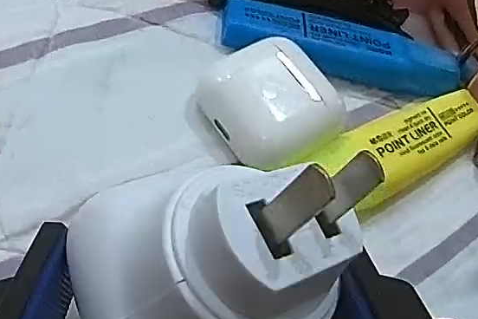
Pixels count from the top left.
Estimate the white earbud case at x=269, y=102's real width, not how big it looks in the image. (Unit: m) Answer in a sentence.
The breadth of the white earbud case at x=269, y=102 is about 0.039m.
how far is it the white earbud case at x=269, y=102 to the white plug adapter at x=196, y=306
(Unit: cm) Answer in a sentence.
A straight line from the white earbud case at x=269, y=102 to the white plug adapter at x=196, y=306 would be 9.1cm long.
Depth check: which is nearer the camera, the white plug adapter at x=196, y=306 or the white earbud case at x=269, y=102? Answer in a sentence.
Between the white plug adapter at x=196, y=306 and the white earbud case at x=269, y=102, the one closer to the camera is the white plug adapter.
